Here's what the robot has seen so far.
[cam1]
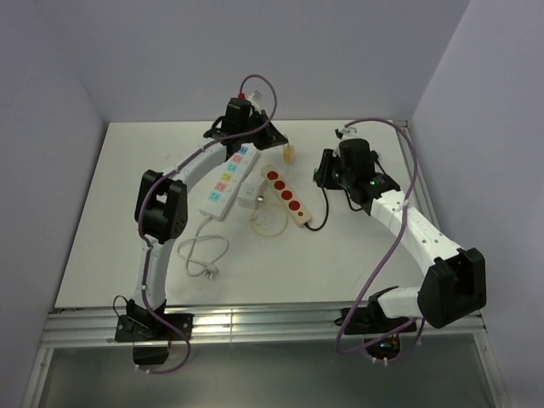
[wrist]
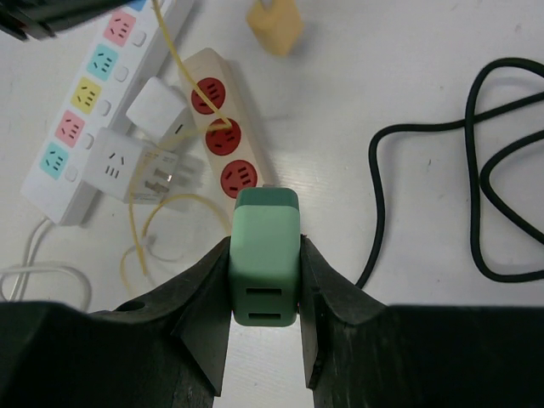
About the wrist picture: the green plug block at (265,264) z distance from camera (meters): 0.116
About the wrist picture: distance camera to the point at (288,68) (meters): 0.336
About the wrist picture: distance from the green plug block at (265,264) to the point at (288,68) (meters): 0.269
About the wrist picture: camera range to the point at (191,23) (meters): 0.371
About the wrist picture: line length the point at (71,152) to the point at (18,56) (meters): 0.200
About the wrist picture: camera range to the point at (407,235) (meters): 0.297
